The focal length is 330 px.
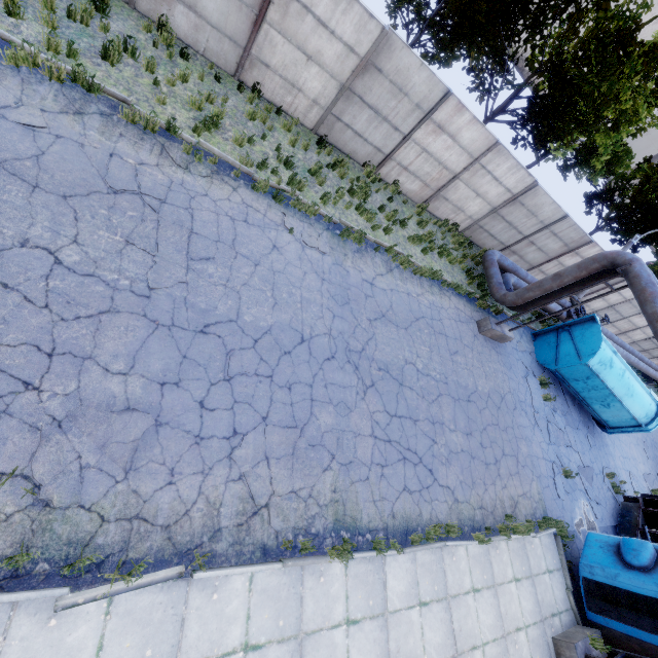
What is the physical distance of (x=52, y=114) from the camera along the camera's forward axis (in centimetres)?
643

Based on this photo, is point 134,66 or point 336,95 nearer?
point 134,66

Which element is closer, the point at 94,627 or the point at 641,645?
the point at 94,627

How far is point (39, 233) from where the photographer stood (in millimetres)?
5520

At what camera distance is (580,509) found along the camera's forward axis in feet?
42.7

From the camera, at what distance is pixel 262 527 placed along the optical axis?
5.84 metres

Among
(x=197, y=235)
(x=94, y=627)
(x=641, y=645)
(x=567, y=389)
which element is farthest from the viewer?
(x=567, y=389)

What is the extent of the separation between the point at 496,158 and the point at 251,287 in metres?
11.3

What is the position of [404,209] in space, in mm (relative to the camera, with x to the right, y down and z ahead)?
(3182, -5043, 13852)

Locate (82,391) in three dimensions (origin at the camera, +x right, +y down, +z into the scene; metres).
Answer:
(-3.79, 0.96, 5.06)

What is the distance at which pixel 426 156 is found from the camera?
500 inches

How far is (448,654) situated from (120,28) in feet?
54.5

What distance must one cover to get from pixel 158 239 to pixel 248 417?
4.06 metres

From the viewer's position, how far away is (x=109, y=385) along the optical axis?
529cm

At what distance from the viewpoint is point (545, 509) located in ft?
37.8

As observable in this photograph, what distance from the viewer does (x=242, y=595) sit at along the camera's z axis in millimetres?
5273

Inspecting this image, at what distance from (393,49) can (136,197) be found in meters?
8.54

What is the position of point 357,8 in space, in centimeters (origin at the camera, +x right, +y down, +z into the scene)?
(75, -845, 868)

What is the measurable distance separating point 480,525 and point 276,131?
13.3 metres

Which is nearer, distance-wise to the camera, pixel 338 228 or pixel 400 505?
pixel 400 505

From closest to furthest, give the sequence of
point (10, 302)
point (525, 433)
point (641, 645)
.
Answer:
point (10, 302) < point (641, 645) < point (525, 433)

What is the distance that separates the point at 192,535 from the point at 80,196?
20.7 feet

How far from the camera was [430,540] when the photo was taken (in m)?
7.79
